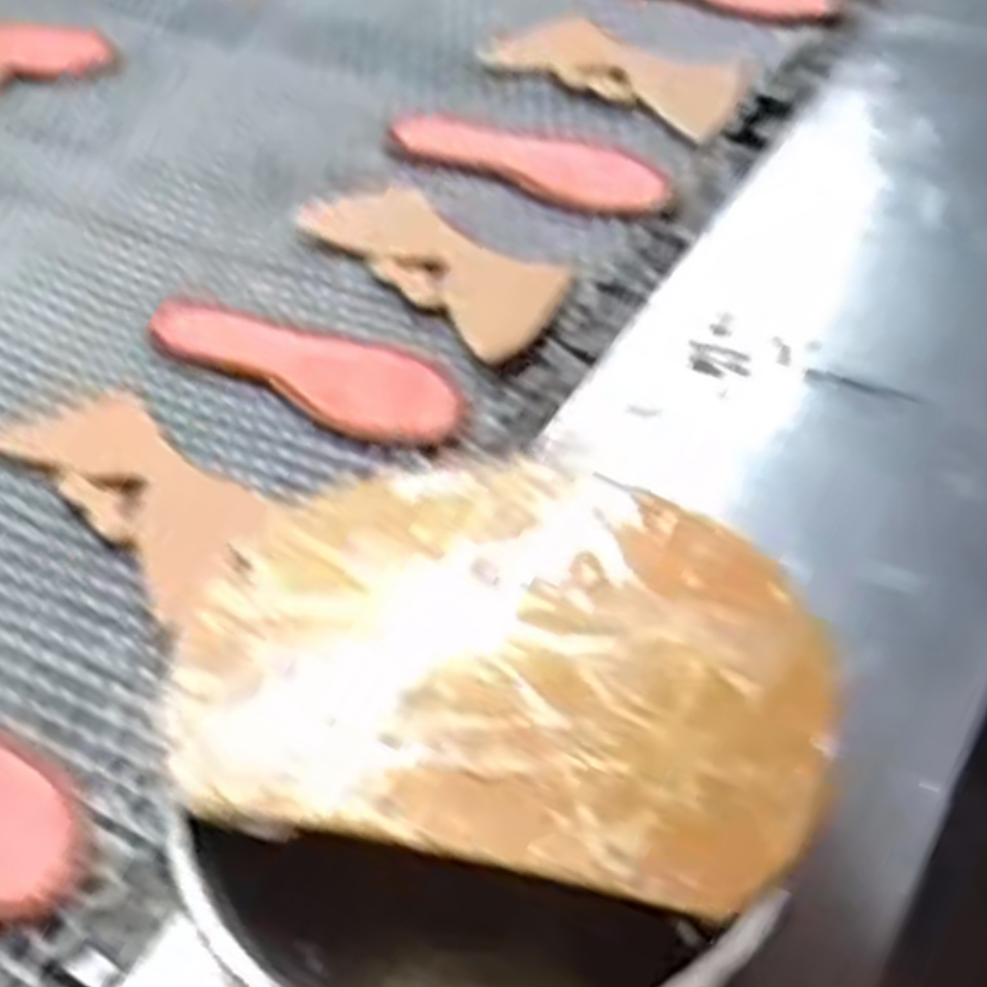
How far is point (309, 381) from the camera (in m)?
0.82
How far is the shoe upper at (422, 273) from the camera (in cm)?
89.1
